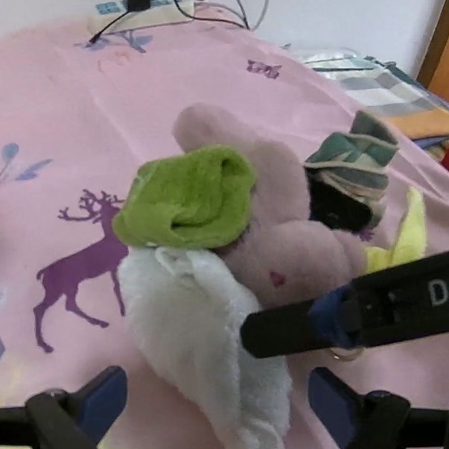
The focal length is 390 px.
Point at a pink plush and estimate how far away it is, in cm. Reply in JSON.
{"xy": [282, 223], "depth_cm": 20.0}
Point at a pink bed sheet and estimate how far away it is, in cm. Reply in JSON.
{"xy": [13, 87], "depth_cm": 38.0}
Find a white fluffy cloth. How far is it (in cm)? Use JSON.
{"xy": [208, 329], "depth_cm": 15.9}
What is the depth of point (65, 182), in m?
0.286
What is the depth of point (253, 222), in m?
0.204
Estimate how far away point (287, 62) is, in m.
0.460
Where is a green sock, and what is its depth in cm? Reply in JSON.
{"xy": [187, 202], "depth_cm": 17.6}
